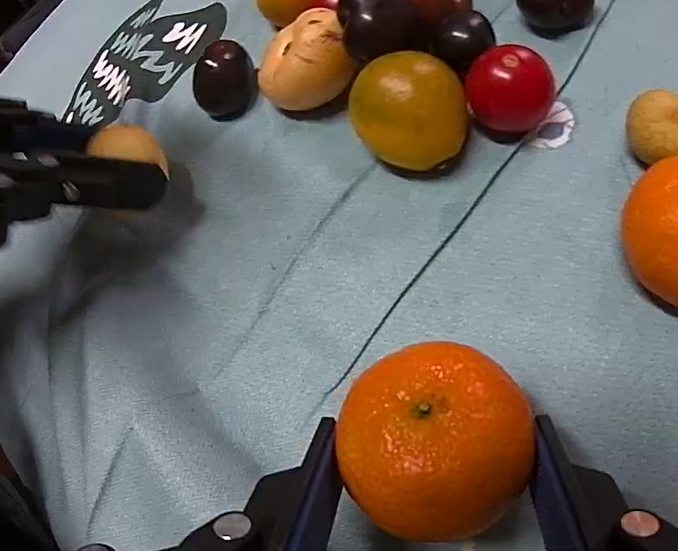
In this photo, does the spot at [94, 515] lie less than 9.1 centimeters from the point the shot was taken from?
no
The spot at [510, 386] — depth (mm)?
101 millimeters
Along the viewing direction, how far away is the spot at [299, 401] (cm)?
15.2 centimeters
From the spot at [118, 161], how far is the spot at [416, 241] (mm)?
107 millimeters
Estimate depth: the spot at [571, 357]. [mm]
128 millimeters
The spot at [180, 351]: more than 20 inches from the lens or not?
no
